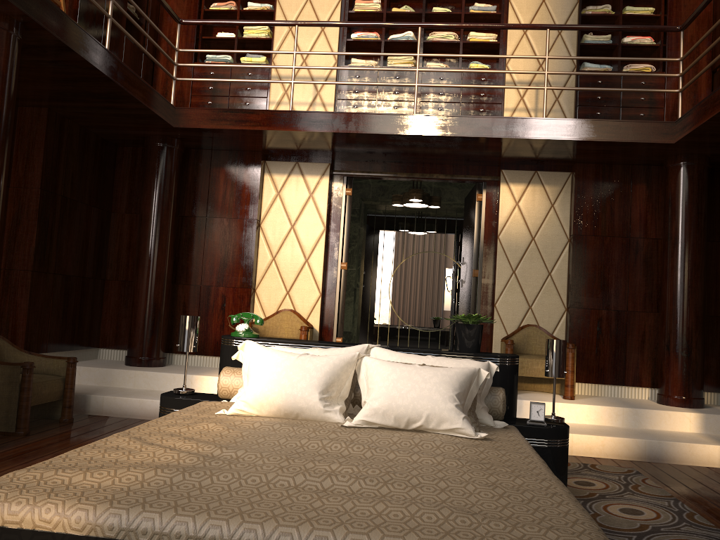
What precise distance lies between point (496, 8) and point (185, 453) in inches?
212

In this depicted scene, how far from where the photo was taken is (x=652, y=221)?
5.14 m

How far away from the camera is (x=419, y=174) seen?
5574mm

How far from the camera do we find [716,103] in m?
3.90

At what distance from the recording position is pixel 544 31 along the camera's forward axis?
5.45 m

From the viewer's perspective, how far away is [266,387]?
2.47 metres

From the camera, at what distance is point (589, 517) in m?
1.49

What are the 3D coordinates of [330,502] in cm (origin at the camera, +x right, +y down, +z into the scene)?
(-7, 54, 145)

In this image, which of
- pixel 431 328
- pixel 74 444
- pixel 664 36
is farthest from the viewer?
pixel 431 328

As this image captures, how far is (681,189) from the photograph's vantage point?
4.79 meters

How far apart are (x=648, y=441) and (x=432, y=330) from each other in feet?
11.3

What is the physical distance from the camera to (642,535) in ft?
8.23

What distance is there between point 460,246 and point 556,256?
2.06 meters

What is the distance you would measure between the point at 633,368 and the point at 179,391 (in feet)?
12.2

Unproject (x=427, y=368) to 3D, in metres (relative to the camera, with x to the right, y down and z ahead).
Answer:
(0.27, 0.39, 2.51)

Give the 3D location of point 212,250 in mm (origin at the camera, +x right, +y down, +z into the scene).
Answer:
(-1300, -171, 5502)

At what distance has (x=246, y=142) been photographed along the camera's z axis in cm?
526

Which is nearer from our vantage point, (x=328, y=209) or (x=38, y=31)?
(x=38, y=31)

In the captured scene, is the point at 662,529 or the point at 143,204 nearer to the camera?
the point at 662,529

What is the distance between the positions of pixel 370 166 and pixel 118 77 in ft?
7.64

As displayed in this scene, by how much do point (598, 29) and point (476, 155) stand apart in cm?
130

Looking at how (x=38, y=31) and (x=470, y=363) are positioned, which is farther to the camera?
(x=38, y=31)

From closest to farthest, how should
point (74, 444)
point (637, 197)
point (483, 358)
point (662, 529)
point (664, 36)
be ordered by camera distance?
point (662, 529) < point (483, 358) < point (74, 444) < point (637, 197) < point (664, 36)
